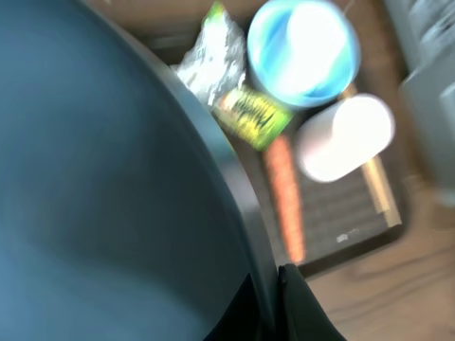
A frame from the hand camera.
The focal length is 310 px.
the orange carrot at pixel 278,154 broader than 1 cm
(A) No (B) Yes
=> (B)
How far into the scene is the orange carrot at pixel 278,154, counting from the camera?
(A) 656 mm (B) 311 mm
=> (B)
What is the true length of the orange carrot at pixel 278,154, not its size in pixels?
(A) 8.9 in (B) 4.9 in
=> (B)
